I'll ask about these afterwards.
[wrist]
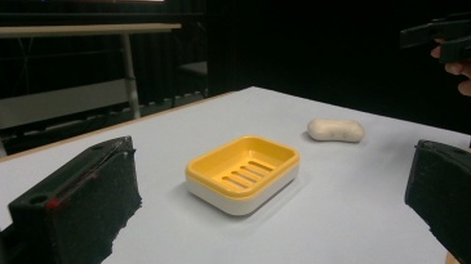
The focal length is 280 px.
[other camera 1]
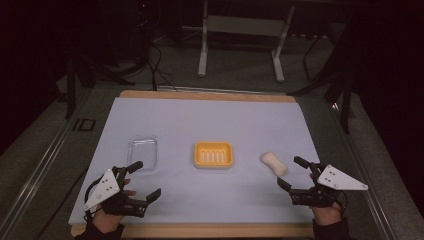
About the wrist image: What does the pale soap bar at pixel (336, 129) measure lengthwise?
0.094 metres
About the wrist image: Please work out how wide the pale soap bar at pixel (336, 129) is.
0.035 metres
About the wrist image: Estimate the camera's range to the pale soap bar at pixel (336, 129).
0.467 metres
